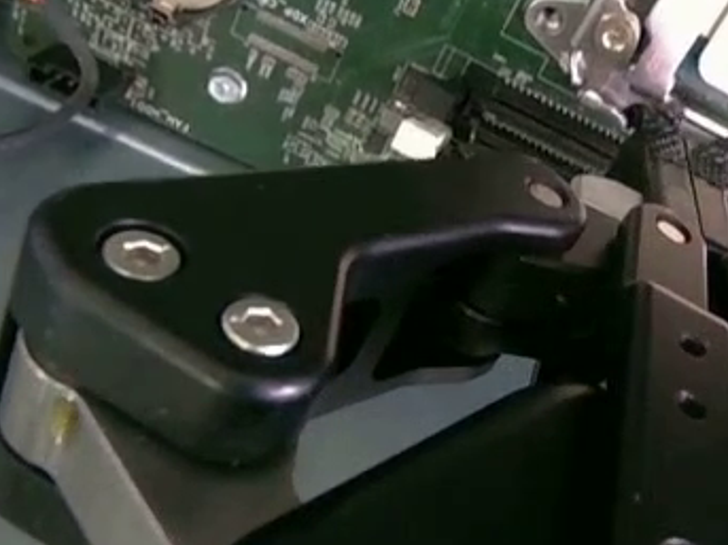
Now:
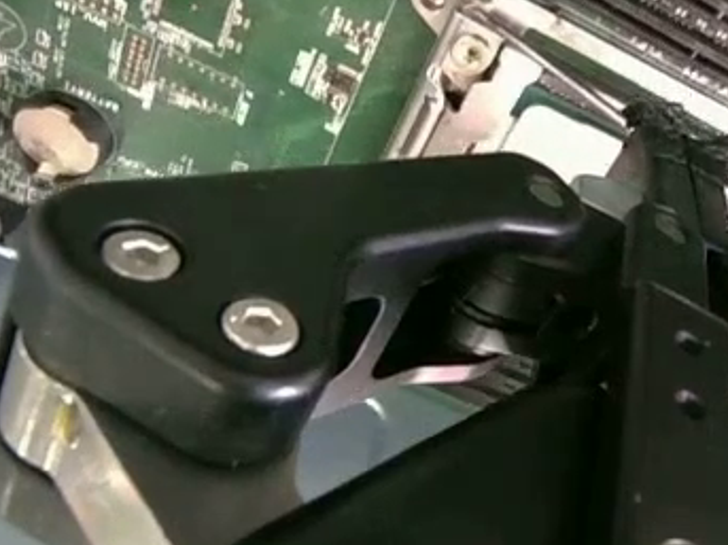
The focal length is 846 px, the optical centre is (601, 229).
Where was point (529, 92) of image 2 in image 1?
out of view
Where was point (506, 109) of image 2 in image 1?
out of view
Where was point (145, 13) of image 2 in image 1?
out of view
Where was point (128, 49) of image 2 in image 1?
out of view
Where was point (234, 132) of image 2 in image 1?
out of view
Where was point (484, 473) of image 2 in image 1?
on the gripper
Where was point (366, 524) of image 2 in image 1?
on the gripper
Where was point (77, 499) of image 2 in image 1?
on the gripper
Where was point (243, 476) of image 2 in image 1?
on the gripper
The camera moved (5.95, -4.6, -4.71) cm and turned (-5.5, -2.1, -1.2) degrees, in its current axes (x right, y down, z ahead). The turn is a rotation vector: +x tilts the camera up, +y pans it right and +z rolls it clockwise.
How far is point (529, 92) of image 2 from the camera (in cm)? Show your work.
Same point in image 1: out of view, so can't triangulate
Depth ≈ 18.5 cm
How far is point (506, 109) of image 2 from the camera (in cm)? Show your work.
Same point in image 1: out of view, so can't triangulate
Depth ≈ 18.6 cm
